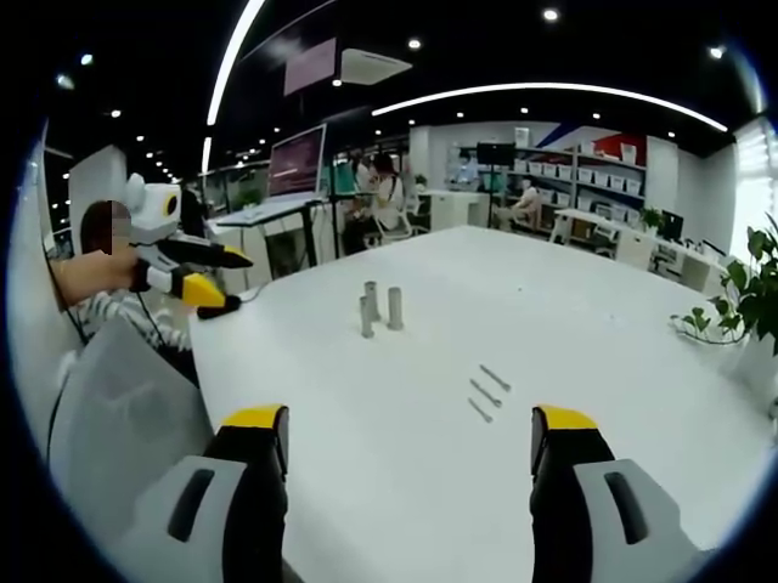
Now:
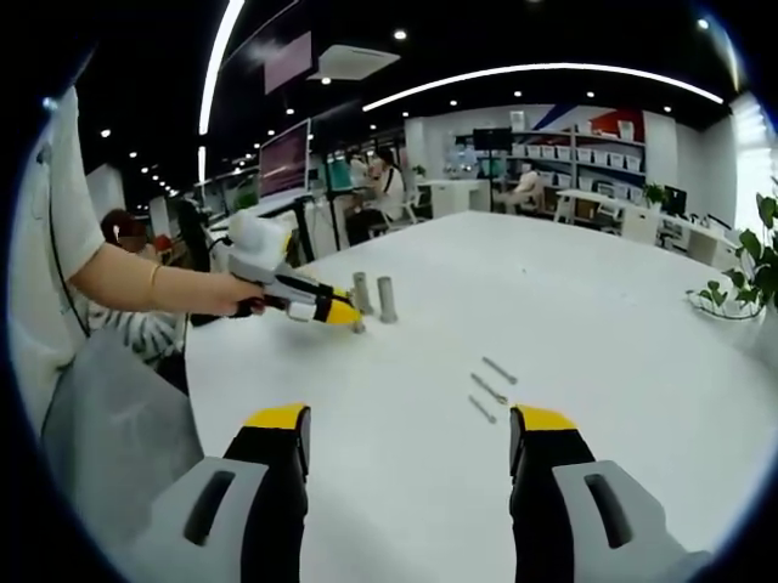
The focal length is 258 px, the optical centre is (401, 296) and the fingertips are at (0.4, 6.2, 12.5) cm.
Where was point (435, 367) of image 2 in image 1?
[438, 372]
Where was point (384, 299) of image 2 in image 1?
[393, 308]
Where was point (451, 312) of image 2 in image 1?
[452, 324]
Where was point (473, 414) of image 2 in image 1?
[471, 416]
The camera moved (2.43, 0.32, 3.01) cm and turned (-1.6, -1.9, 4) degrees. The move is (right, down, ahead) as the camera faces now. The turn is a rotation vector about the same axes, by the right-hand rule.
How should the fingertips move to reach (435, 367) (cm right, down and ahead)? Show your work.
In image 1: (438, 372)
Lens distortion: too large to triangulate
Estimated depth ≈ 27.6 cm
Right of the camera ≈ 3.8 cm
Down from the camera ≈ 7.9 cm
From the fingertips = (right, down, depth) − fingertips = (3.8, 7.9, 27.6) − (0.4, 6.2, 12.5) = (3.4, 1.7, 15.1) cm
Would closing now pinch that exact spot? no
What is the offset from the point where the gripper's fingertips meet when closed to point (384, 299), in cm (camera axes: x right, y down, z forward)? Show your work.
In image 1: (393, 308)
Lens distortion: small
Corrected for the turn = (393, 308) rotated by (1.6, 1.9, -4) degrees = (402, 301)
Disparity in x = 402 − 384 = 18 px
Pixels from centre = 402 − 401 = 1 px
Depth = (focal length × move right − pixels from centre × move ahead) / disparity = (258 × 2.43 − 1 × 3.01) / 18 = (626.94 − 3.01) / 18 = 623.93 / 18 = 34.7 cm
Right of the camera = (x − centre x) × depth / focal length = (384 − 401) × 34.7 / 258 = -2.3 cm
Down from the camera = (y − centre y) × depth / focal length = (299 − 296) × 34.7 / 258 = 0.4 cm
From the fingertips = (right, down, depth) − fingertips = (-2.3, 0.4, 34.7) − (0.4, 6.2, 12.5) = (-2.7, -5.8, 22.2) cm
Would closing now pinch that exact spot? no
